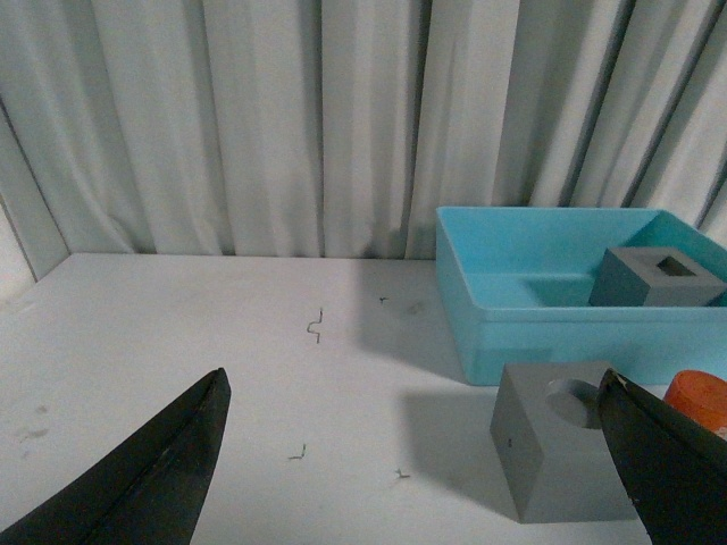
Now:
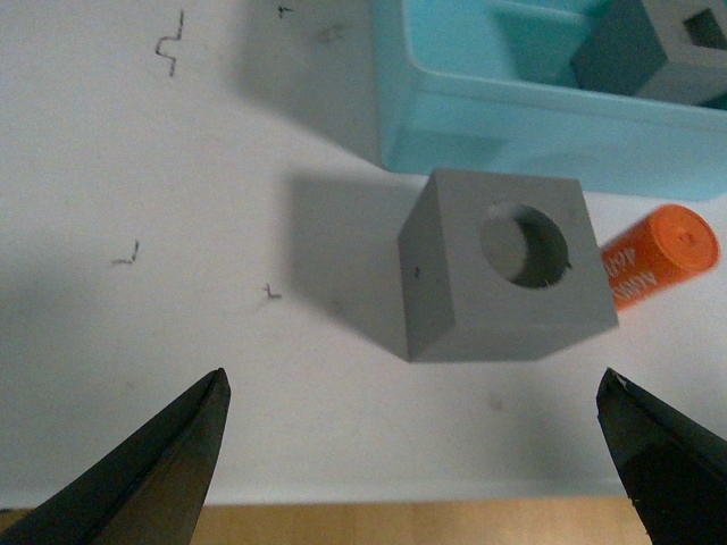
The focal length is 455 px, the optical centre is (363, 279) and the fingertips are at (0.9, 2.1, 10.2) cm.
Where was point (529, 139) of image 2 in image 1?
[568, 345]
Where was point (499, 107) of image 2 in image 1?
[541, 325]
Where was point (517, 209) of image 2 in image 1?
[570, 383]
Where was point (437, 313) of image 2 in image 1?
[531, 459]
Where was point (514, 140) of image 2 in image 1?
[557, 347]
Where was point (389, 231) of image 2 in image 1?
[482, 425]
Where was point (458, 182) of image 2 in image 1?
[523, 369]
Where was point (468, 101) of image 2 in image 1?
[519, 324]
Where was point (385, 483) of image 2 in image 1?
out of view
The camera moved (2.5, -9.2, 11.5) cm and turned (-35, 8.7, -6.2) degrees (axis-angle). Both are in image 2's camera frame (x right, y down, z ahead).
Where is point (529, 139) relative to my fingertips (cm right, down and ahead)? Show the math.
Match in image 1: (568, 345)
Lens distortion: small
Corrected for the turn = (568, 345) rotated by (35, -8.7, 6.2) degrees = (510, 75)
Disparity in y = 75 − 139 = -64 px
Pixels from centre = 75 − 279 = -204 px
Depth = (focal length × move down − pixels from centre × move ahead) / disparity = (455 × (-9.2) − (-204) × 11.5) / (-64) = (-4186 − (-2346)) / (-64) = -1840 / (-64) = 28.8 cm
Right of the camera ≈ 10.6 cm
Down from the camera ≈ -9.0 cm
From the fingertips = (right, down, depth) − fingertips = (10.6, -9.0, 28.8) − (0.9, 2.1, 10.2) = (9.7, -11.1, 18.6) cm
Between the fingers? no
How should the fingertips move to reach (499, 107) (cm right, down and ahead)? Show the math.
Match in image 1: (541, 325)
Lens distortion: small
Corrected for the turn = (541, 325) rotated by (35, -8.7, 6.2) degrees = (490, 48)
Disparity in y = 48 − 107 = -59 px
Pixels from centre = 48 − 279 = -231 px
Depth = (focal length × move down − pixels from centre × move ahead) / disparity = (455 × (-9.2) − (-231) × 11.5) / (-59) = (-4186 − (-2656.5)) / (-59) = -1529.5 / (-59) = 25.9 cm
Right of the camera = (x − centre x) × depth / focal length = (499 − 363) × 25.9 / 455 = 7.7 cm
Down from the camera = (y − centre y) × depth / focal length = (107 − 279) × 25.9 / 455 = -9.8 cm
From the fingertips = (right, down, depth) − fingertips = (7.7, -9.8, 25.9) − (0.9, 2.1, 10.2) = (6.8, -11.9, 15.7) cm
Between the fingers? no
